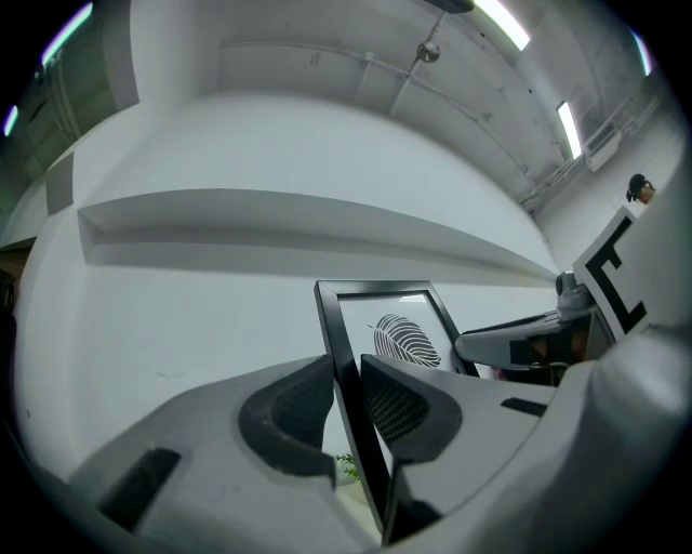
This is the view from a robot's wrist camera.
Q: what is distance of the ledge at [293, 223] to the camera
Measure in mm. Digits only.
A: 471
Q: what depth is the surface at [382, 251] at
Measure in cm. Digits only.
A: 60.1
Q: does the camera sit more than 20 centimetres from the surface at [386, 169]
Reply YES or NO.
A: YES
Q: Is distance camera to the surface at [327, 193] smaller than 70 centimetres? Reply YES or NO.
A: YES
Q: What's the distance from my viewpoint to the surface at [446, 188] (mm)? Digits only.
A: 613
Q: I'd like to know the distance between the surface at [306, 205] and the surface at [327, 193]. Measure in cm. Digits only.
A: 6.3
